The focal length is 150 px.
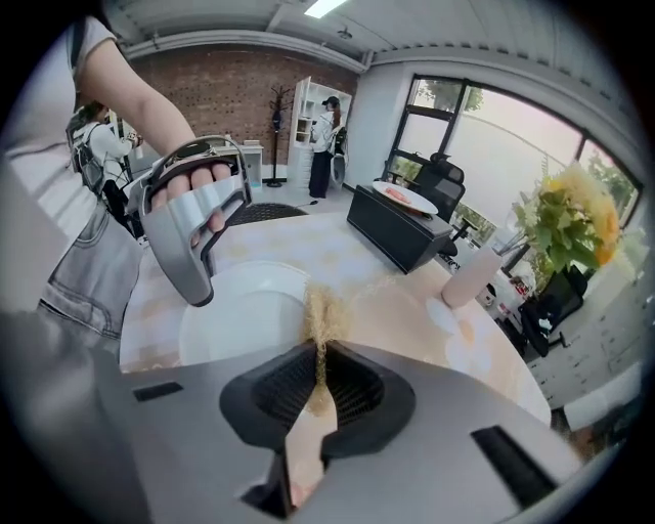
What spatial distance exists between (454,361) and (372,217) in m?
0.298

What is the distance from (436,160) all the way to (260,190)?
2466mm

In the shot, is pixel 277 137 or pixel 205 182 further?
pixel 277 137

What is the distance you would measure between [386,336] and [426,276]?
7.08 inches

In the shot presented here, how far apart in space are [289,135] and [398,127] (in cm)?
186.2

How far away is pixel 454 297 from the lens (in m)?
0.225

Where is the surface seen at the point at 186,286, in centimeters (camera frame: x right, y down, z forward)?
(-9.0, 1.4, 8.1)

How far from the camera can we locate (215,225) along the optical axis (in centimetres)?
10.0

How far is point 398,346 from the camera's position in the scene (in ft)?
0.577

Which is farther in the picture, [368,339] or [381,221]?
[381,221]

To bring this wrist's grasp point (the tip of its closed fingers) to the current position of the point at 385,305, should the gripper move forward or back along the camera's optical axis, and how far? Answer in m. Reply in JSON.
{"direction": "forward", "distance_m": 0.114}

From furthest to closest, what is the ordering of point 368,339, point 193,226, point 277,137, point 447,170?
point 277,137 → point 447,170 → point 368,339 → point 193,226

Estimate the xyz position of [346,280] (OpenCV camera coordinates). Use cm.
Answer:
(3.7, 2.7, 24.3)

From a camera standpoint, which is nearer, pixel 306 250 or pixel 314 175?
pixel 306 250

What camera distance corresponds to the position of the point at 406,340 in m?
0.183

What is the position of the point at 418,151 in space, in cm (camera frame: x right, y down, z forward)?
(150.2, -178.5, 190.4)

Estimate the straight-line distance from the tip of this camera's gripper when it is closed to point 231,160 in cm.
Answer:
16.4

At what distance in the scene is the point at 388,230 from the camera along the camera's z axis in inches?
11.25

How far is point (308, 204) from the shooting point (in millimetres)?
2227

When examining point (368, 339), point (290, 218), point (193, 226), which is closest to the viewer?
point (193, 226)

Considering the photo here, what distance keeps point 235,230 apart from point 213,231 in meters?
0.206

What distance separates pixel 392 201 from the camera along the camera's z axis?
0.275 metres

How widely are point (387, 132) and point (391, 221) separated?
291.1 cm

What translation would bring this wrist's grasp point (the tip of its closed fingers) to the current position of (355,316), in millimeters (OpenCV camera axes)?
(50, 18, 93)

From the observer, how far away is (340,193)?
111.24 inches

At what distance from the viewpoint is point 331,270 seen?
0.828 ft

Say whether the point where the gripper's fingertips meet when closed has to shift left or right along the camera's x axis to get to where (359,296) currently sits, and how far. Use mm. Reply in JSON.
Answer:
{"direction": "right", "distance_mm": 61}
